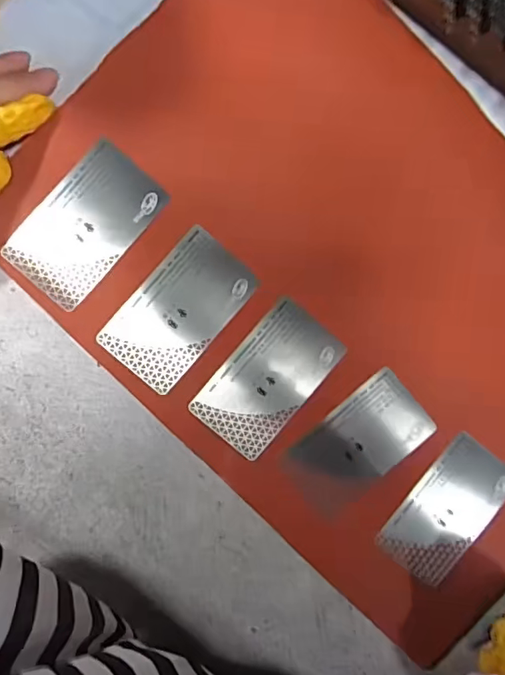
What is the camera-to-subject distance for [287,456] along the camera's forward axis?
0.291 m

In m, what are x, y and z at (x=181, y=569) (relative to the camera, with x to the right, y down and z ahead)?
(-0.043, 0.141, 0.296)

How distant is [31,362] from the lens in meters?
0.295

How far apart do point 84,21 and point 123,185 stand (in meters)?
0.093

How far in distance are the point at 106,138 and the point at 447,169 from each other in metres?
0.193

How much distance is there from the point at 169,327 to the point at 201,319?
1.9cm

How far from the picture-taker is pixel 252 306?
293mm

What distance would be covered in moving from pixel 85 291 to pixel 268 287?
10.3cm

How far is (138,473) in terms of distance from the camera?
298mm

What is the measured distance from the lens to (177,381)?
0.948ft

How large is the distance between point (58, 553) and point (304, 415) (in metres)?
0.169

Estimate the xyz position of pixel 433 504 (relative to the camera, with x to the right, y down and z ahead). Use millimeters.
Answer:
(111, 102, 295)

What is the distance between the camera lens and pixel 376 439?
0.293 meters

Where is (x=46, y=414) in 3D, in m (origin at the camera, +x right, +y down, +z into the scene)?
(-0.121, 0.046, 0.295)

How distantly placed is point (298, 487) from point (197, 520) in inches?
2.57

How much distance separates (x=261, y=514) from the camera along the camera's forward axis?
294 millimetres

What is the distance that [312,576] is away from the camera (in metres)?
0.297

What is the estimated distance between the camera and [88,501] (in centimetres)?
29.6
